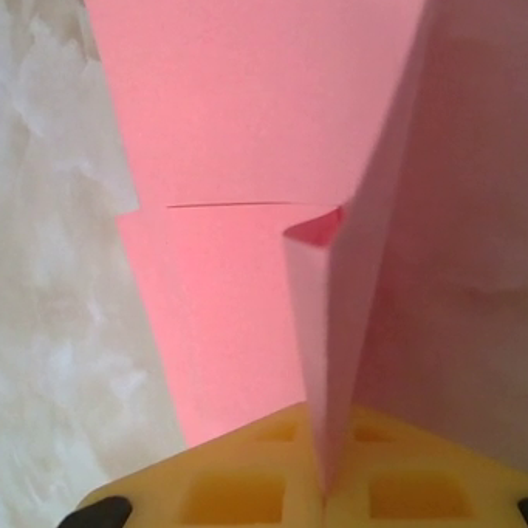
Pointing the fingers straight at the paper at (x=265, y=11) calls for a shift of one centimetre left and five centimetres up.
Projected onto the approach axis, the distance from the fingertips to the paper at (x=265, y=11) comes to five centimetres.
